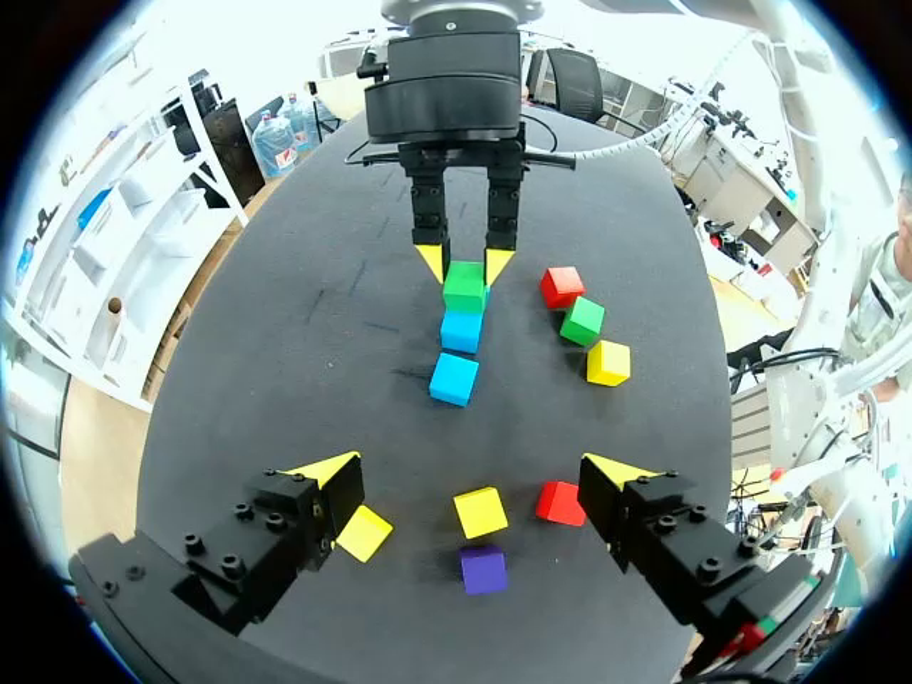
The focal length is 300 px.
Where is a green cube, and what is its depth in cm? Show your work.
Pixel: (580, 328)
Edges: (575, 341), (592, 301)
Size in the image = √((592 - 575)² + (341 - 301)²) = 43 px
Real size ≈ 4.0 cm
Depth = focal length × real size / size in the image = 300 × 4.0 / 43 = 27.9 cm
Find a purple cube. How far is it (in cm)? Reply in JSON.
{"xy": [482, 562], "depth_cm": 16.9}
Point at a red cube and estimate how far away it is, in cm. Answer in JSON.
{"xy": [559, 506], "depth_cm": 18.9}
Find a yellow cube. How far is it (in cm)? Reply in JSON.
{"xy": [479, 509], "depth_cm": 18.6}
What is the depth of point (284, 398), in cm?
23.0
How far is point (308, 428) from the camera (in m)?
0.223
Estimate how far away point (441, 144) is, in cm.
14.7
